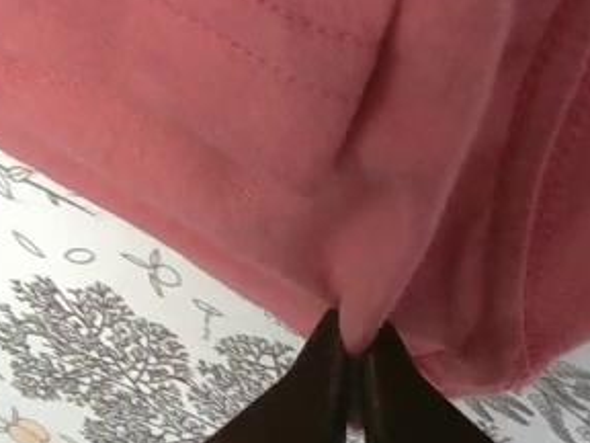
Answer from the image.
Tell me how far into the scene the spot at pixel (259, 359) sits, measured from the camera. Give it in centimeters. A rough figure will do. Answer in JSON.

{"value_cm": 18}

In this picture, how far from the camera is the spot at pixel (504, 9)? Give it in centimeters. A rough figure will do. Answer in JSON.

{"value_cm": 10}

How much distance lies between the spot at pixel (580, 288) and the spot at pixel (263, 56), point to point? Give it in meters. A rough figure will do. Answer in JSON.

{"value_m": 0.06}

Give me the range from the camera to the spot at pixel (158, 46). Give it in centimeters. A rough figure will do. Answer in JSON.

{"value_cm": 12}

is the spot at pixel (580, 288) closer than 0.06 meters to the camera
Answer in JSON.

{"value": false}

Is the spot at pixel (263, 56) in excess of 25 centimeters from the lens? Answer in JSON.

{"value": false}

